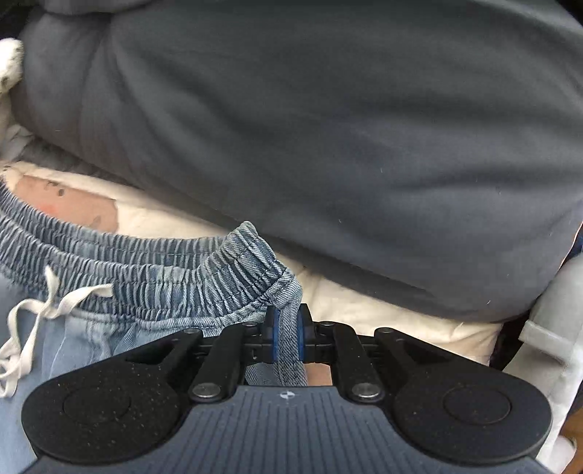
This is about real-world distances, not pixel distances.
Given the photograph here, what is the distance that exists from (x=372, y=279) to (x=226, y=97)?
177 mm

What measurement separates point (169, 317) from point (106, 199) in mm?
173

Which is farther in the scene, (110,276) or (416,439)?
(110,276)

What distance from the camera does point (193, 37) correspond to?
136 millimetres

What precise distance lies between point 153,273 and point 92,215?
0.457 feet

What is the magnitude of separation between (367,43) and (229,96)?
9.7cm

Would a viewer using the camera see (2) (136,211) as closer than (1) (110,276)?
No

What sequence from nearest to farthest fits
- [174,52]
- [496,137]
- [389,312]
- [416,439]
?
[416,439], [496,137], [174,52], [389,312]

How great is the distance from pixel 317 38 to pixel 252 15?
44 mm

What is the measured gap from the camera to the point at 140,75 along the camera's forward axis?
6.20 inches

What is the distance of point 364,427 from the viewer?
0.143ft

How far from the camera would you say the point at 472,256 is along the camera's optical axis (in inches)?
6.32

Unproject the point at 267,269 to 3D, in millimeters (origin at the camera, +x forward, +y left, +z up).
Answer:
(145, 12, -13)

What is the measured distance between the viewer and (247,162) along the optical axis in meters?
0.192

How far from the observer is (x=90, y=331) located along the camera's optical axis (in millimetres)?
145

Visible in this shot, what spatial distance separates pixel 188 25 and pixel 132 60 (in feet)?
0.189

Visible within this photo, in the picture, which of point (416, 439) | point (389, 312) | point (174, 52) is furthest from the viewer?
point (389, 312)

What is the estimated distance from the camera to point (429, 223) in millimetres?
161

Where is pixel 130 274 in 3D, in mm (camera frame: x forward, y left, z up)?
(159, 106, -20)

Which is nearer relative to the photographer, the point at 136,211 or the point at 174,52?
the point at 174,52

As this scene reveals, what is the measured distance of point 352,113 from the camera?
14.3cm

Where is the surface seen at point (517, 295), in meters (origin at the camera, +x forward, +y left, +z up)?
(0.160, -0.188, -0.042)

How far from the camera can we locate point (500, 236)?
0.143 meters
